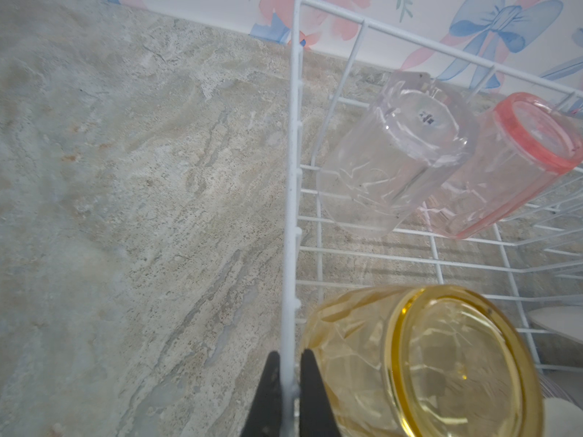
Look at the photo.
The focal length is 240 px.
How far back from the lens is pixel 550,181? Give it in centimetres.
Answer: I'd say 17 centimetres.
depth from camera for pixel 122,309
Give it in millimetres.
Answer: Somewhere near 168 millimetres.
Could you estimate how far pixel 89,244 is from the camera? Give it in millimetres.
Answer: It's 178 millimetres away.
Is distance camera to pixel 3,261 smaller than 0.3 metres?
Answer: yes
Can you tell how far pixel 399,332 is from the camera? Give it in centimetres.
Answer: It's roughly 9 centimetres from the lens.
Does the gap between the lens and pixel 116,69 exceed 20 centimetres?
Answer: yes
